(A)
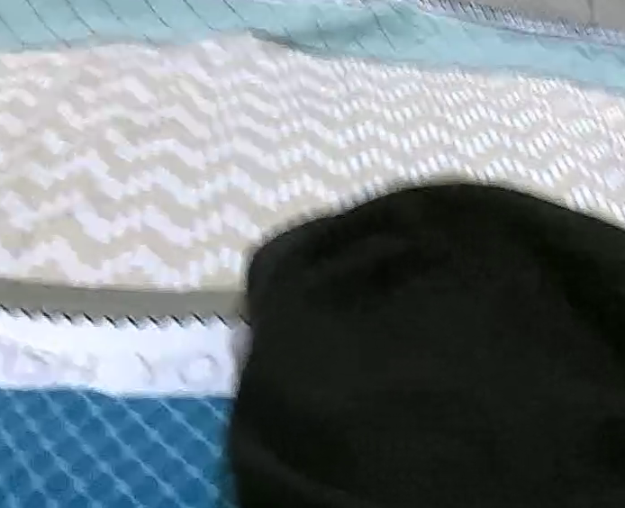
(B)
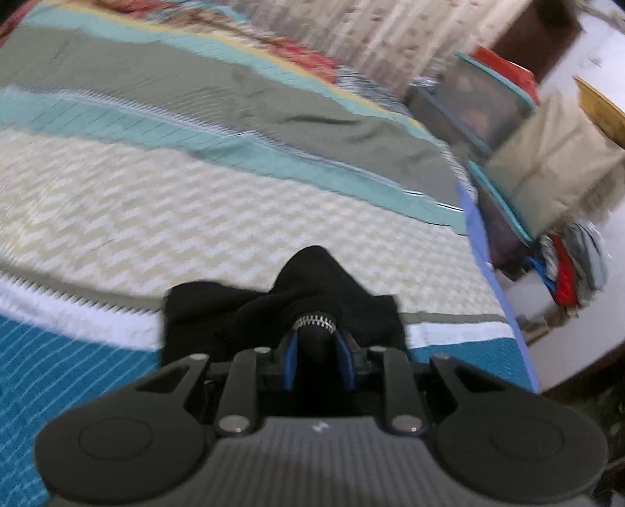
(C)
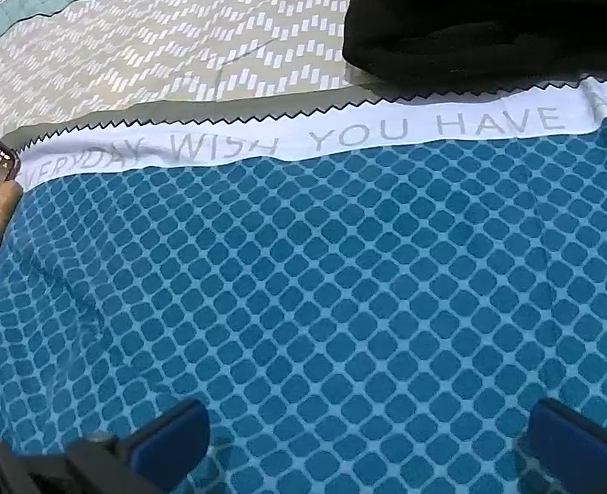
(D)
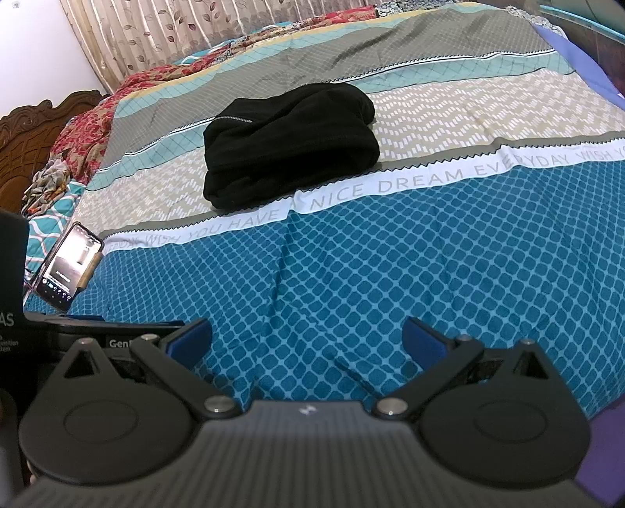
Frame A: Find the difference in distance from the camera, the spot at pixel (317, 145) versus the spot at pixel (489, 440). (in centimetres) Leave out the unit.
23.2

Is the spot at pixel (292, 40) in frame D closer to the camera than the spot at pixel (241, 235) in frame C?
no

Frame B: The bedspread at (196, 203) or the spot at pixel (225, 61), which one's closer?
bedspread at (196, 203)

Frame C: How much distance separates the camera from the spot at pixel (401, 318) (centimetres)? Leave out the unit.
19.3

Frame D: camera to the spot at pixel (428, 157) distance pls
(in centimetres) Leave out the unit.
29.5

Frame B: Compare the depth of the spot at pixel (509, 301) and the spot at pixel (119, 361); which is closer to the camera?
spot at pixel (119, 361)

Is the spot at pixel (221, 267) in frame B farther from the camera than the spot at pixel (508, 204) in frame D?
yes

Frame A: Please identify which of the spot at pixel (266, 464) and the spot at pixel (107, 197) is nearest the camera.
spot at pixel (266, 464)

